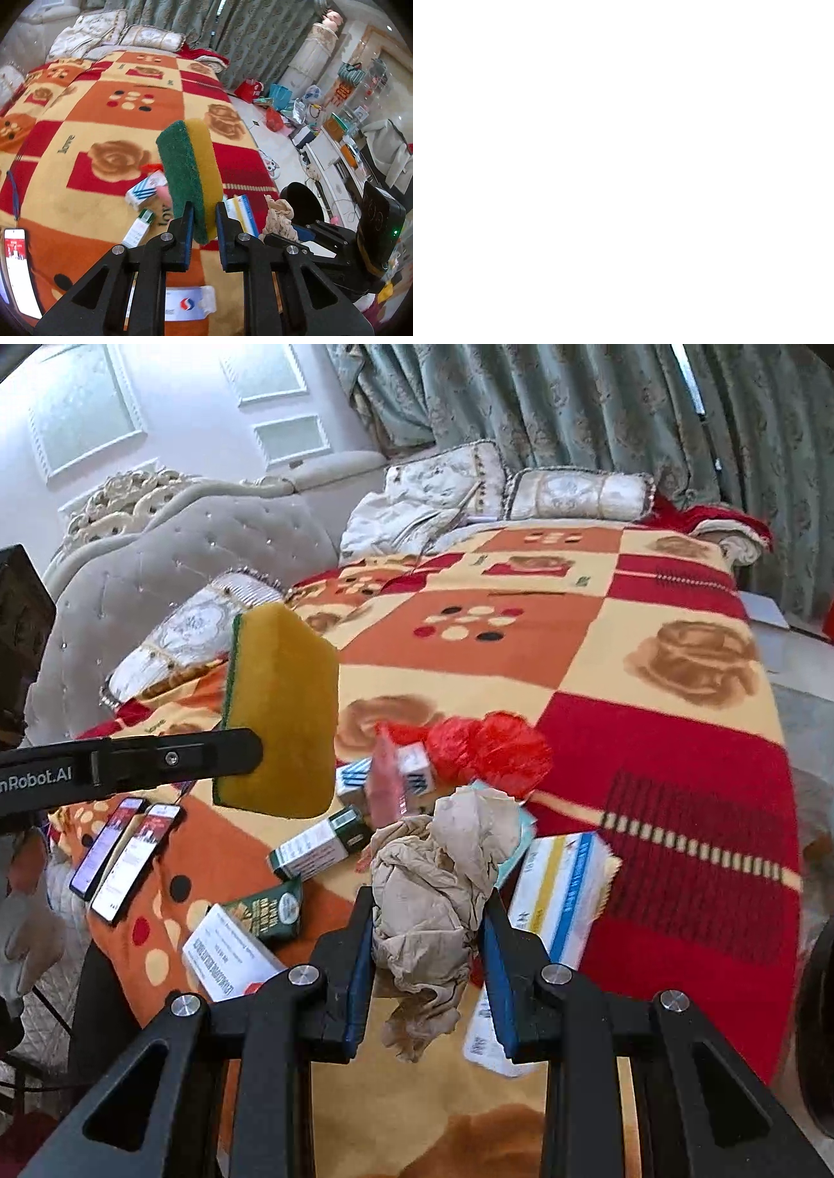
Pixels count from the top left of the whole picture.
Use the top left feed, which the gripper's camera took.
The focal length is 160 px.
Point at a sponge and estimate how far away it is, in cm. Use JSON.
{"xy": [189, 171], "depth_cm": 10.8}
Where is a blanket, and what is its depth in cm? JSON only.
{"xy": [77, 124], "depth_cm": 28.5}
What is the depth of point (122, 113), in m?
0.358
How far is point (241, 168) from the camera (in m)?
0.386
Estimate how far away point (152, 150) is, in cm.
32.1
